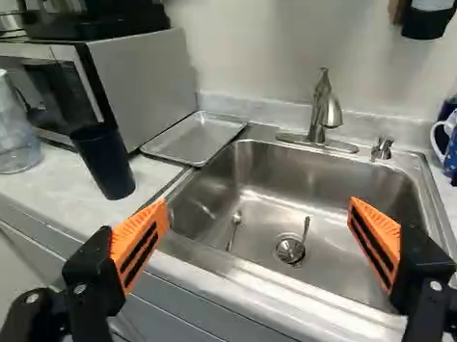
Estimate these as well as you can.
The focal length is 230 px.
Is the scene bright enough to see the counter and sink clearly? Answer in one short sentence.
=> Yes, the scene is well lit and the counter and sink are easy to see.
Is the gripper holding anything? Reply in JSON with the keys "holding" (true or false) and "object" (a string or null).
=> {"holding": false, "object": null}
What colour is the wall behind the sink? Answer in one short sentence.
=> The wall is white or off-white.
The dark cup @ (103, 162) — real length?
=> 18.0 centimetres
